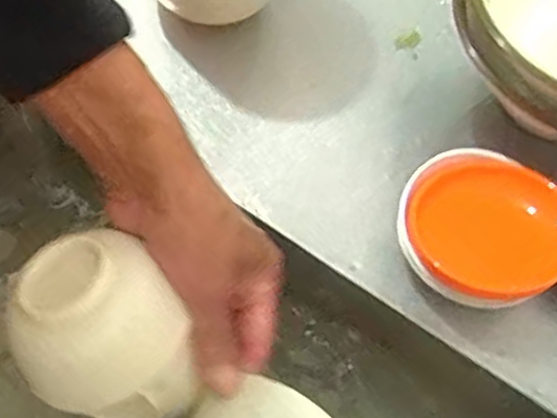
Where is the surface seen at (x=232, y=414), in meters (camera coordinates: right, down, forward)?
(-0.026, 0.115, 0.398)

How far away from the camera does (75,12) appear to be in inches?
14.99

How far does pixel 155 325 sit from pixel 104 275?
0.127 ft

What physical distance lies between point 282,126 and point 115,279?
173mm

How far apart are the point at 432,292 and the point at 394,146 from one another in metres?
0.11

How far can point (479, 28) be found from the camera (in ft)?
1.42

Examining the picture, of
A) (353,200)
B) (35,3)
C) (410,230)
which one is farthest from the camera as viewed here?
(353,200)

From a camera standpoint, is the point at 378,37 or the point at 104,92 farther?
the point at 378,37

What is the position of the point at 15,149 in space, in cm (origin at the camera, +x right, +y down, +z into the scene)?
(-20.5, -4.6, 55.0)

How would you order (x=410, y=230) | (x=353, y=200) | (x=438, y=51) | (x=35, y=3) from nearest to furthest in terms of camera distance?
(x=35, y=3), (x=410, y=230), (x=353, y=200), (x=438, y=51)

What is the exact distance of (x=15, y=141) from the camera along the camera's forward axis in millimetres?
550

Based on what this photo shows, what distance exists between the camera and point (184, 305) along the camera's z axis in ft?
1.31

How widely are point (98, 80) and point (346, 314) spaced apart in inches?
9.18

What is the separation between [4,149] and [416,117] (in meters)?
0.31

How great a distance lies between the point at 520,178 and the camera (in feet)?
1.46

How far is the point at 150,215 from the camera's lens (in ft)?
1.28

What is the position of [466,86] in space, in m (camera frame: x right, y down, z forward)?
(0.129, -0.085, 0.515)

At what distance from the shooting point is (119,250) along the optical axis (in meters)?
0.39

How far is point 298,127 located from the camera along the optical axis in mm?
500

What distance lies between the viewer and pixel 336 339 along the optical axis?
1.629 ft

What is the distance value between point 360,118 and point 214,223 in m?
0.17

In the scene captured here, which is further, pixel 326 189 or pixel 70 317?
pixel 326 189
